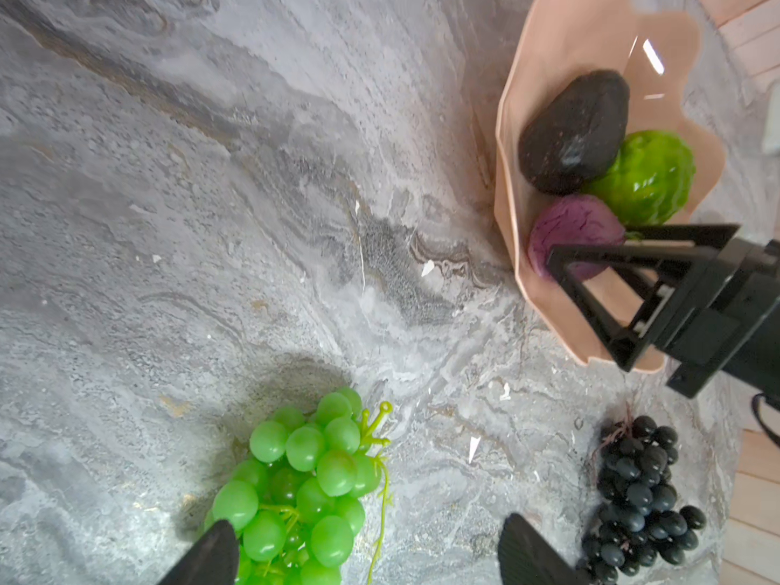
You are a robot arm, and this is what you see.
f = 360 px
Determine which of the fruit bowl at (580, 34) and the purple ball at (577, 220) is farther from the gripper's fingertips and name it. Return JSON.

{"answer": "fruit bowl"}

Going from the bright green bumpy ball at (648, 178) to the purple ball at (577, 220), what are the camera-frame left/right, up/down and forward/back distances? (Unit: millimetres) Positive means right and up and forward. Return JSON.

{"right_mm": -54, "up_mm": -30, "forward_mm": -8}

